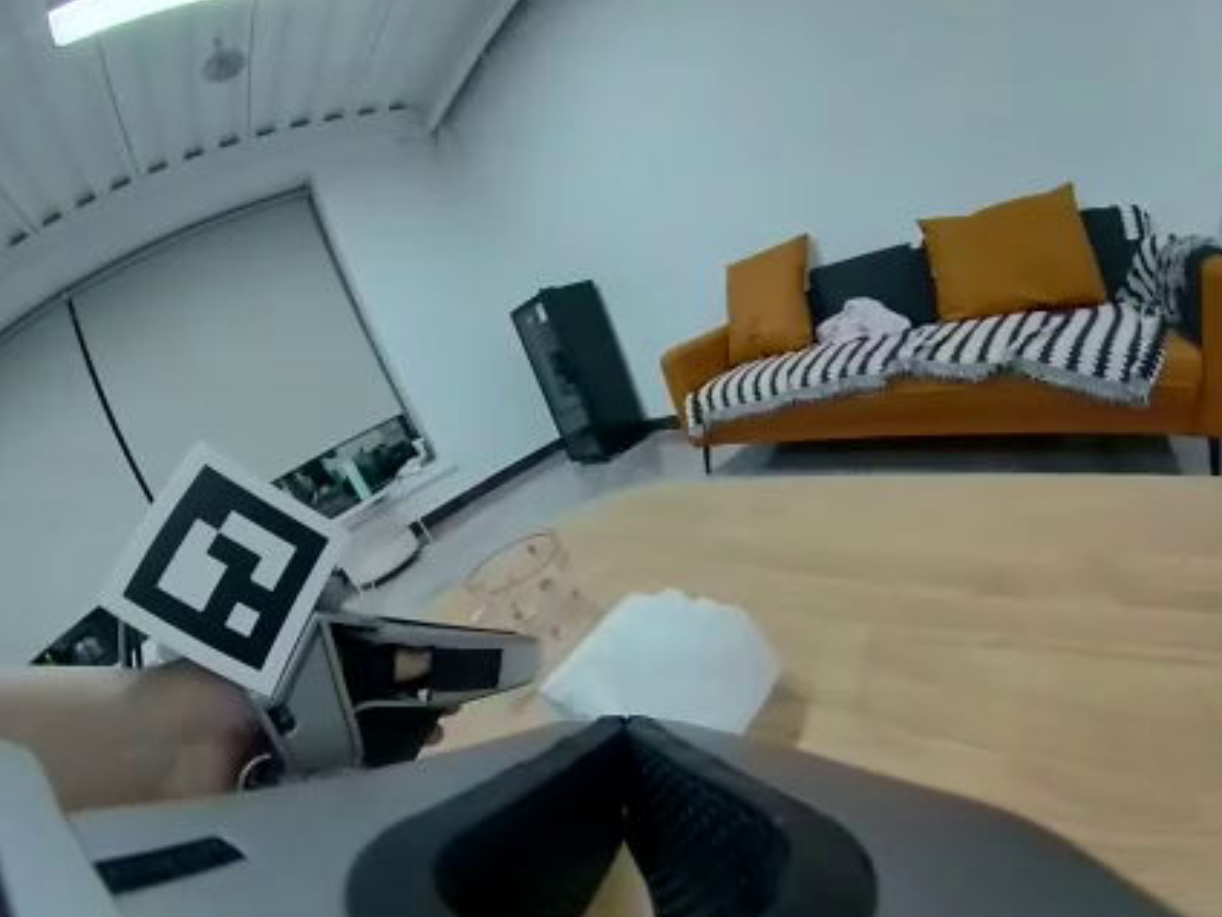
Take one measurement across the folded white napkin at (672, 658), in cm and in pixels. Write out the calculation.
True size ≈ 12.3 cm
Edges: (576, 648), (779, 669)
Size in the image = √((779 − 576)² + (669 − 648)²) = 204 px
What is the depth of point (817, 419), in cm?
123.9
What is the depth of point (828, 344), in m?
1.376
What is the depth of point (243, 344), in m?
2.089
